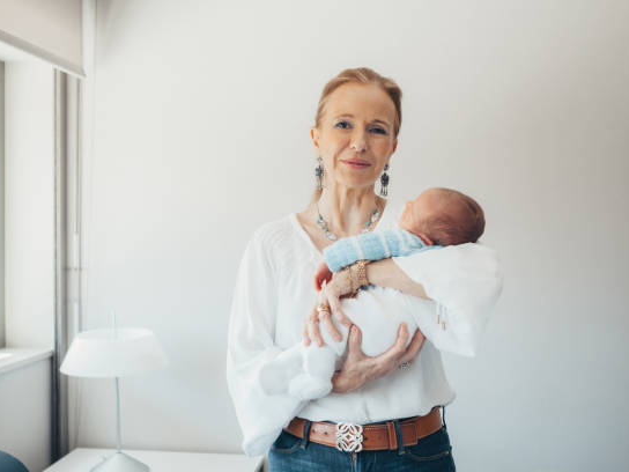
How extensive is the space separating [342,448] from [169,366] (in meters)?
1.17

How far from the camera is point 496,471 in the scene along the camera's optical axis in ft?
6.08

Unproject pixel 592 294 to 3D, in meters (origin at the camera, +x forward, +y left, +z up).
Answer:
(1.82, -0.99, -0.21)

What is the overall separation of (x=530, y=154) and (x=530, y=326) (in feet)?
2.04

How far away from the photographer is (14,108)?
2045mm

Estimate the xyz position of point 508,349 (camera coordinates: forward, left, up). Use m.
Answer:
(1.84, -0.70, -0.41)

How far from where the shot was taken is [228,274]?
196cm

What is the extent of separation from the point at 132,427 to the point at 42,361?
1.45 ft

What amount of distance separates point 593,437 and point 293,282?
4.60ft

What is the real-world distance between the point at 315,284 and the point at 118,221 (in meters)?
1.24

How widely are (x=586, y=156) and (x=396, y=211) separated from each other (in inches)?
40.7

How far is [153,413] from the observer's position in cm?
203

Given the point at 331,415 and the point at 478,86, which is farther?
the point at 478,86

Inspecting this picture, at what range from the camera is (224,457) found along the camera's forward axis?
75.8 inches

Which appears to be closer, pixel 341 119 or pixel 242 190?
pixel 341 119

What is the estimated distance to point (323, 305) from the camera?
1016 mm

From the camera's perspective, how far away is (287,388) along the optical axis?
3.36 ft

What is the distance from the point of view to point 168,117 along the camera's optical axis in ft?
6.54

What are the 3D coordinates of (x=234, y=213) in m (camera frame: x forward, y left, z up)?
(1.96, 0.31, 0.09)

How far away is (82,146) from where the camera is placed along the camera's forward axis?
6.70 ft
